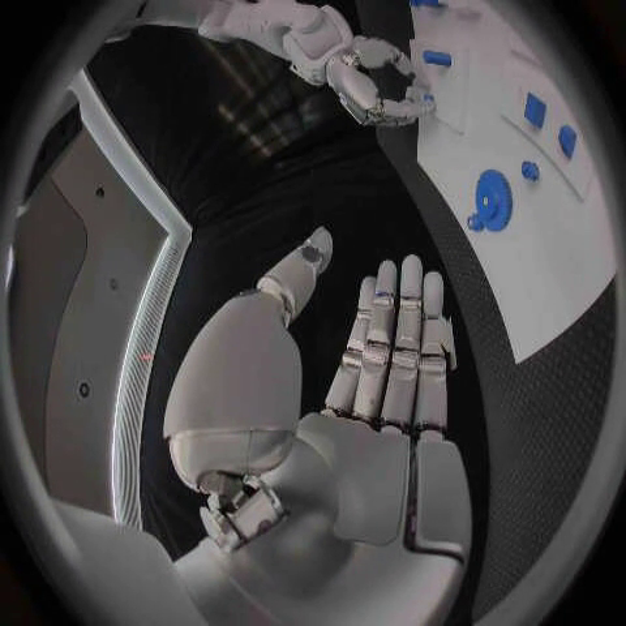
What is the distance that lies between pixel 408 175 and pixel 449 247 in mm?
235

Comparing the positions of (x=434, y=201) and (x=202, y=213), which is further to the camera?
(x=202, y=213)

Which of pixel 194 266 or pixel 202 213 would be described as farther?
pixel 202 213

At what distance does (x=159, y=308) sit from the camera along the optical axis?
3.605 feet

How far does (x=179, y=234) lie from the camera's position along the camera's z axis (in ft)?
4.329

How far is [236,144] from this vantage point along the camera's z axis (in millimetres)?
1005

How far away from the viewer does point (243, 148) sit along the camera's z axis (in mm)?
1038

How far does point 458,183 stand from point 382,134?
1.547 feet

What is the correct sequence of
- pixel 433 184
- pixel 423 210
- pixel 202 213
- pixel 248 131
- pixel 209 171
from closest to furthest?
pixel 433 184 < pixel 423 210 < pixel 248 131 < pixel 209 171 < pixel 202 213

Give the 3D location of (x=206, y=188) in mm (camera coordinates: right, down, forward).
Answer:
(-975, -898, 1253)

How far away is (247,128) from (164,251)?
1058 millimetres

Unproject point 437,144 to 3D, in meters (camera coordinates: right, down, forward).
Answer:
(0.220, -0.246, 0.217)

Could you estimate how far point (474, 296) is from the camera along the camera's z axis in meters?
0.227

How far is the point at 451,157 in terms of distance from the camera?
193 mm

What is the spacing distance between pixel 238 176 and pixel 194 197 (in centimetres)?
49.4

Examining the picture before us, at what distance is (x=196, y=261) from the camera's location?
1.233 metres

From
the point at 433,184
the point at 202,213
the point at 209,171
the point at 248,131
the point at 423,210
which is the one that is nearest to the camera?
the point at 433,184

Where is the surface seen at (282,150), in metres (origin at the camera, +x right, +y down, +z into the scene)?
(-0.251, -0.981, 1.100)

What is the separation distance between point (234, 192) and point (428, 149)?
1556mm

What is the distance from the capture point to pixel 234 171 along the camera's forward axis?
1.185 metres

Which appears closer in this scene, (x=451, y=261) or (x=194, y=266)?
(x=451, y=261)

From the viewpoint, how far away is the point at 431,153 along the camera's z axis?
0.251 meters

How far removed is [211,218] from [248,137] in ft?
2.538
